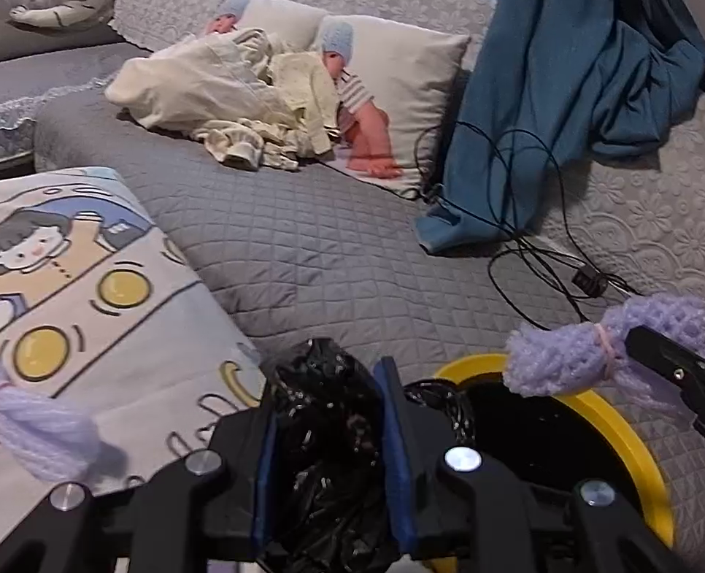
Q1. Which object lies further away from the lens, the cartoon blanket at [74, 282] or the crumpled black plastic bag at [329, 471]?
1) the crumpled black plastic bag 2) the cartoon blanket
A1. 2) the cartoon blanket

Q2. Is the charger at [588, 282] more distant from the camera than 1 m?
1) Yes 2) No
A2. 2) No

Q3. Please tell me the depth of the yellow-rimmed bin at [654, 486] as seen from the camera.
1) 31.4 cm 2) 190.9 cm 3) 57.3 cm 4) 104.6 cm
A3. 1) 31.4 cm

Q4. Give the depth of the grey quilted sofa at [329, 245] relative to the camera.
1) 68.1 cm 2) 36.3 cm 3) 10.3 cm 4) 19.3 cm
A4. 1) 68.1 cm

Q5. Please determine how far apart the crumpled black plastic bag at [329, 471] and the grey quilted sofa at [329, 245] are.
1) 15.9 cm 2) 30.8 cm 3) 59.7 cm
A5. 3) 59.7 cm

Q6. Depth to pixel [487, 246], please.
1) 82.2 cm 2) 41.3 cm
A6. 1) 82.2 cm

